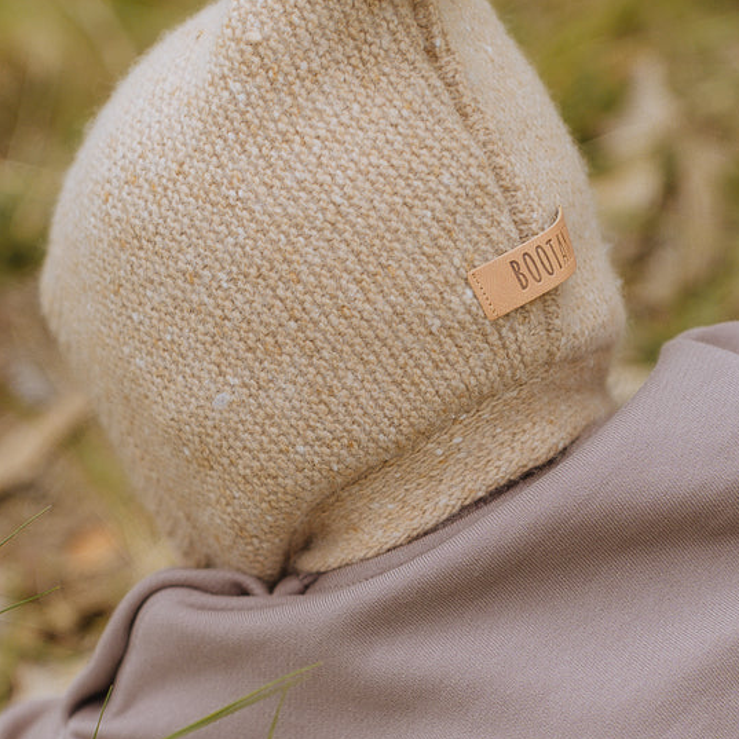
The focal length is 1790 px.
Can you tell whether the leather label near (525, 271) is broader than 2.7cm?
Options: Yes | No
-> No
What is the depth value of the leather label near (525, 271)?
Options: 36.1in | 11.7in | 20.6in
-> 20.6in
